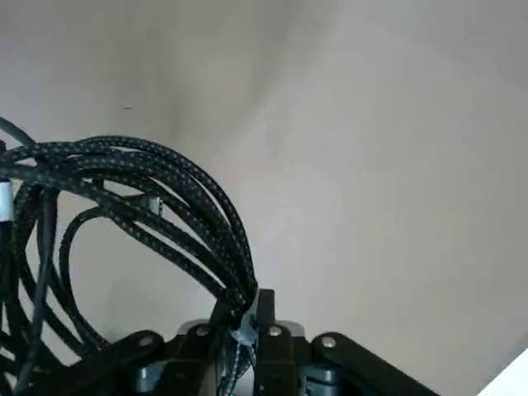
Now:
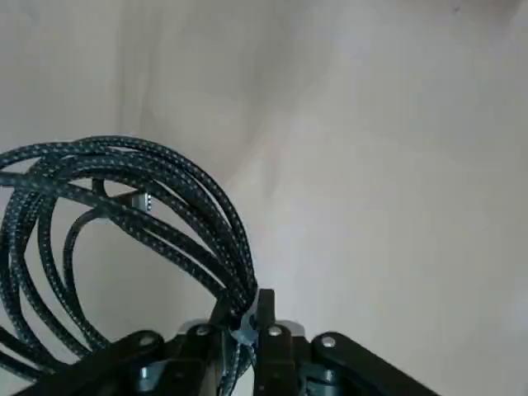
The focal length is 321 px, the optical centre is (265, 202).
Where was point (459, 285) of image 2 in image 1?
[503, 209]
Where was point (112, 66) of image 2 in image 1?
out of view
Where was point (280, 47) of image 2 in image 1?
out of view
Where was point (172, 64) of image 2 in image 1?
out of view
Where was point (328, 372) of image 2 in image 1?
on the gripper
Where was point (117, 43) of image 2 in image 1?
out of view
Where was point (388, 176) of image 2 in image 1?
[464, 91]
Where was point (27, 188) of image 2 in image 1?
moved
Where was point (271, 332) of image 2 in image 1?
on the gripper
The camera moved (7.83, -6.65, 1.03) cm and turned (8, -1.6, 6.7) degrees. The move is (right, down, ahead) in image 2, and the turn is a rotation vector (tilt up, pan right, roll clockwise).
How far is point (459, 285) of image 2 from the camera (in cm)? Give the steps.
Match in image 1: (503, 209)
Lens distortion: small
Without the rotation = (503, 209) rotated by (-8, 1.6, -6.7) degrees = (521, 225)
Parallax in x = 521 - 459 = 62 px
Pixels from centre = 521 - 265 = 256 px
Depth = (focal length * move right - pixels from centre * move ahead) / parallax = (321 * 7.83 - 256 * 1.03) / 62 = (2513.43 - 263.68) / 62 = 2249.75 / 62 = 36.3 cm
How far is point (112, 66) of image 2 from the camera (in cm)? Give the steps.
Match in image 1: out of view, so can't triangulate
Depth by eye ~ 31.4 cm
